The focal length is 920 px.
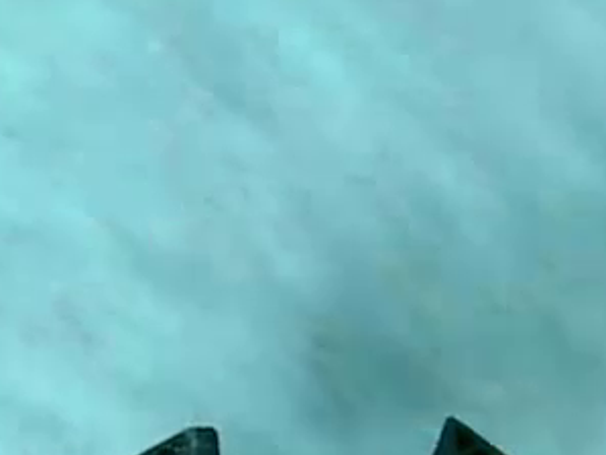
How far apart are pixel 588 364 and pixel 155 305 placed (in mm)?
64

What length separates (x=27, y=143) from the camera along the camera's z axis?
0.125 m

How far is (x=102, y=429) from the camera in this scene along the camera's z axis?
0.442 feet

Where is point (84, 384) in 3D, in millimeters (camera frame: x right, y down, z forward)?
(-32, 23, 133)

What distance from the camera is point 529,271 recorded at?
13.3 cm

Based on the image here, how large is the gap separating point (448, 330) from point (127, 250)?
48mm

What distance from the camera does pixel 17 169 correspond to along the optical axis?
125mm

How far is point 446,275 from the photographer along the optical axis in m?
0.133

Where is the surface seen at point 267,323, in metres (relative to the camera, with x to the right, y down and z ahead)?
(-0.005, 0.014, 0.133)

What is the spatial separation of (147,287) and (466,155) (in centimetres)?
4.8

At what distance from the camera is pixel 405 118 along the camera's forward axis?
12.8 cm

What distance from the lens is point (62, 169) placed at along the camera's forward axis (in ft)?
0.413

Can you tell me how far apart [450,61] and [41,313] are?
0.066 metres

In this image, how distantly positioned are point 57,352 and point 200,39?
0.049 meters

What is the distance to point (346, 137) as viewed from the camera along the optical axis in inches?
5.02

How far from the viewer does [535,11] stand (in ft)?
0.411

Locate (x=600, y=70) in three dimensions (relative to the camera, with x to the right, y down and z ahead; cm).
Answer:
(3.9, -2.1, 12.7)
